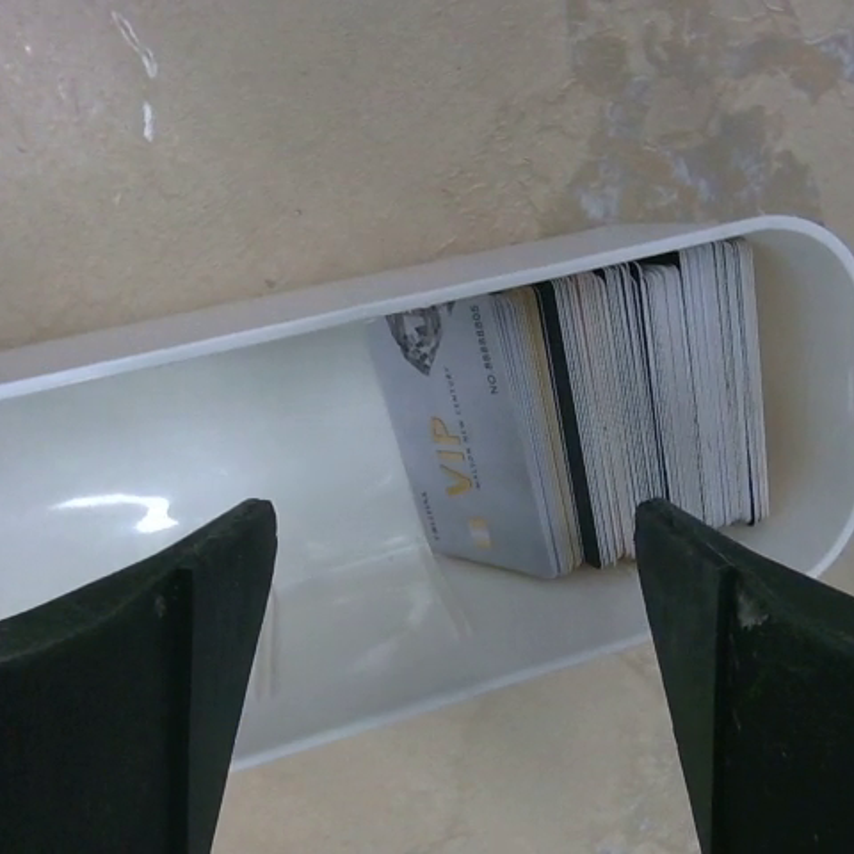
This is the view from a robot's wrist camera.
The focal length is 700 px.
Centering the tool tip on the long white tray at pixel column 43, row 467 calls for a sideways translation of 12.3 cm to the left.
